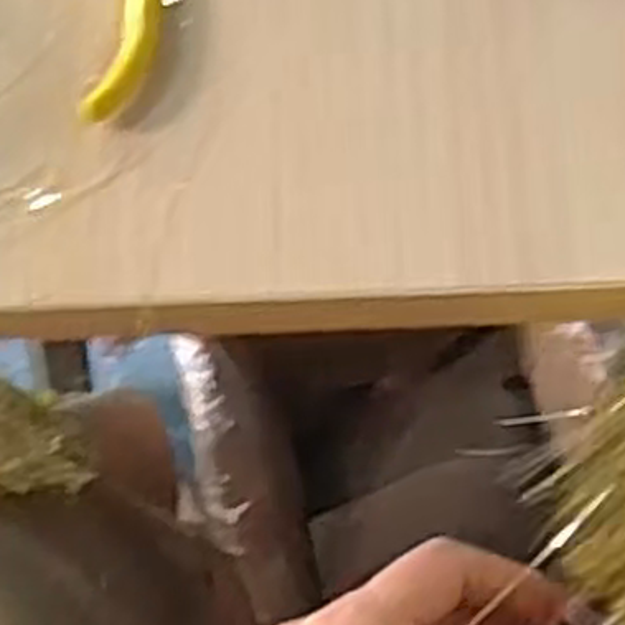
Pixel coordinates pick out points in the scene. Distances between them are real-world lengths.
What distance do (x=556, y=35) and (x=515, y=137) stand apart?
0.040 m

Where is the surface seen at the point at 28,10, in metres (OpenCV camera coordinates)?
(-0.093, -0.100, 0.411)

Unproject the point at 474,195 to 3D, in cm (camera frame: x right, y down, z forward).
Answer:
(5.0, -3.6, 36.9)

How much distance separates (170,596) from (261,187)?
208mm

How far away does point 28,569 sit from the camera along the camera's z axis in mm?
524

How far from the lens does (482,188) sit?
1.210ft

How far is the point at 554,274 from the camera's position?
0.353m

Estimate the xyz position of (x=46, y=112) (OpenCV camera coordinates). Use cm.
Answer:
(-8.3, -6.4, 39.4)

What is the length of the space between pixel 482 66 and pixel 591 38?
0.121ft

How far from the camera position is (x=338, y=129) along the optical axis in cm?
38.3

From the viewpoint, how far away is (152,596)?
20.11 inches

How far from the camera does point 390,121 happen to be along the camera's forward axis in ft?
1.252

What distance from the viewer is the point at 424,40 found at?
0.390 meters

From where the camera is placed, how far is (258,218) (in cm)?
37.4

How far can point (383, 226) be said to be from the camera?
369 mm

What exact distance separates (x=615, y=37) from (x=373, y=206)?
98 mm

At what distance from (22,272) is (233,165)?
2.77 inches

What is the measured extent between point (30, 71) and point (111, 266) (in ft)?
0.254
